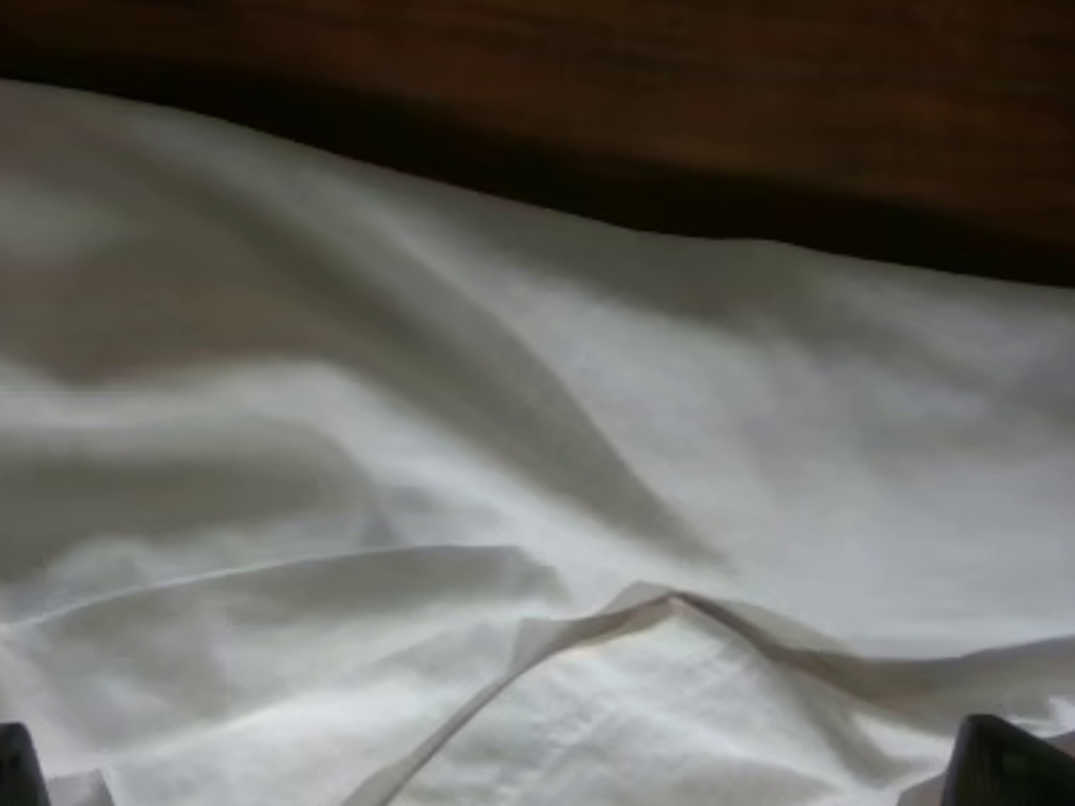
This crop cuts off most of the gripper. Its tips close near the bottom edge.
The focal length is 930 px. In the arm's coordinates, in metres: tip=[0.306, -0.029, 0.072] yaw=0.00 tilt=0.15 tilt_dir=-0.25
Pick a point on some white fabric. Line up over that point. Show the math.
White fabric: pixel (490, 538)
Going straight down, the gripper lands at: (443, 470)
Gap right in the image ≈ 0.008 m
Gap up in the image ≈ -0.016 m
Image right, in the arm's axes = (cos(yaw), sin(yaw)) = (cos(0.00), sin(0.00)) = (1.000, 0.000)
Image up, in the arm's axes = (-sin(yaw), cos(yaw)) = (0.000, 1.000)
Move = gap right × image right + gap up × image up = 0.008 × (1.000, 0.000) + (-0.016) × (0.000, 1.000) = (0.008, -0.016) m
Target = tip + move = (0.306, -0.029) + (0.008, -0.016) = (0.314, -0.045) m
Length of the move = √(0.008² + (-0.016)²) = 0.018 m
Lined up to begin with (within 0.02 m)? 0.018 < 0.02, so yes
